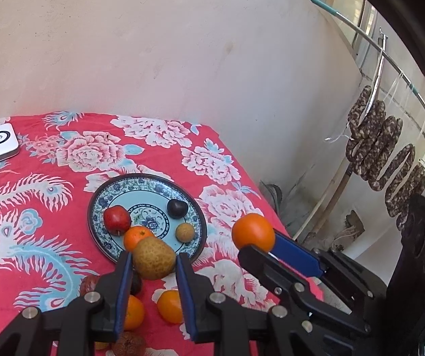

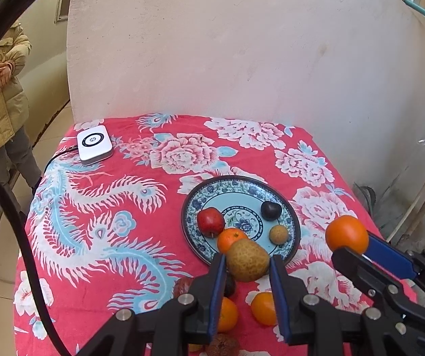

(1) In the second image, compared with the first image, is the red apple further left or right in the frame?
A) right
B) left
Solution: A)
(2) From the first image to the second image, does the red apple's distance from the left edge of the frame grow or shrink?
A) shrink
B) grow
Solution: B)
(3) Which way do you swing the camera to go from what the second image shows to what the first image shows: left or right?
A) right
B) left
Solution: A)
